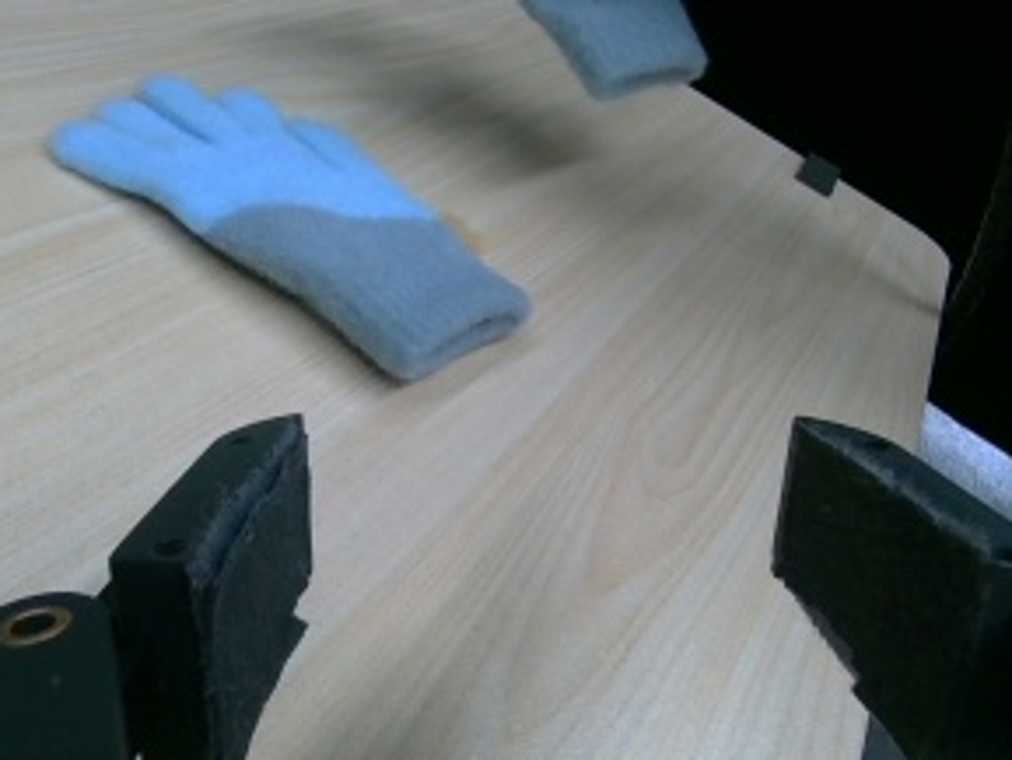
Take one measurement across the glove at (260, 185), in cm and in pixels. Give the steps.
Real span ≈ 13.4 cm
Edge pixels: (123, 98), (498, 337)
Apparent span = √((498 − 123)² + (337 − 98)²) = 445 px
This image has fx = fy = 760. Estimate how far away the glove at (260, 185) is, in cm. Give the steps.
Distance = focal length × real span ÷ apparent span = 760 × 13.4 ÷ 445 = 22.9 cm
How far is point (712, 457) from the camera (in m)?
0.221
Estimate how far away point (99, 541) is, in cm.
14.0
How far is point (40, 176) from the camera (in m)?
0.199
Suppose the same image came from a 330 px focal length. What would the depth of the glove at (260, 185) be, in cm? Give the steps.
Distance = focal length × real span ÷ apparent span = 330 × 13.4 ÷ 445 = 9.9 cm
